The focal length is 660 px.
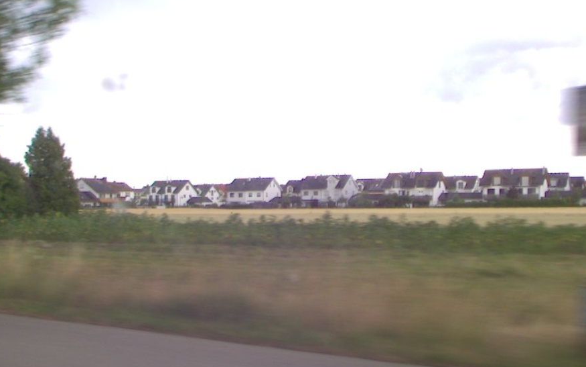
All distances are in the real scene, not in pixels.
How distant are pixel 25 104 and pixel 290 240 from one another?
829 inches

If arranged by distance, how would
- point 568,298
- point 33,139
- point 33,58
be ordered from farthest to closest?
point 33,139, point 568,298, point 33,58

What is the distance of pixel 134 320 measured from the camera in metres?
9.16

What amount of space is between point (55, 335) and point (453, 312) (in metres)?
5.05

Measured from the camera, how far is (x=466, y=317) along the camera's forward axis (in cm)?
739

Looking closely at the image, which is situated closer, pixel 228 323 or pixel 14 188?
pixel 228 323

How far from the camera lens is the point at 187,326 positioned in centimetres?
859

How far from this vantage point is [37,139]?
4795cm

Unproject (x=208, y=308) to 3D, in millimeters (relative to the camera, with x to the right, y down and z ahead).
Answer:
(-1181, 1668, 9051)

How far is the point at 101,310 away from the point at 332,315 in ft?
12.6

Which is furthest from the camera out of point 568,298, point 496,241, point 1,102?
point 496,241

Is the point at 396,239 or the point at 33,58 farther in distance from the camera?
the point at 396,239

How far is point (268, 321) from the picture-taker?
27.5 feet

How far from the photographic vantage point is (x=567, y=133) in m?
7.01

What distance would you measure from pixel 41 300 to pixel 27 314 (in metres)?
0.62

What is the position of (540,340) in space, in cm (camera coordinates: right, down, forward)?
(280, 171, 746)

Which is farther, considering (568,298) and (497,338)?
(568,298)

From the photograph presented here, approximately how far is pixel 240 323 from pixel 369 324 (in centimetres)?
174

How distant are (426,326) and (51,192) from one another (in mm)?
44641

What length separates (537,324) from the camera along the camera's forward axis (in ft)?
27.2

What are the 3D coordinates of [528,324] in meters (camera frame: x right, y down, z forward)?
(3.04, 1.76, 8.55)

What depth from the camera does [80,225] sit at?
3710cm

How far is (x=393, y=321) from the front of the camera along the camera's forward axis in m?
7.73
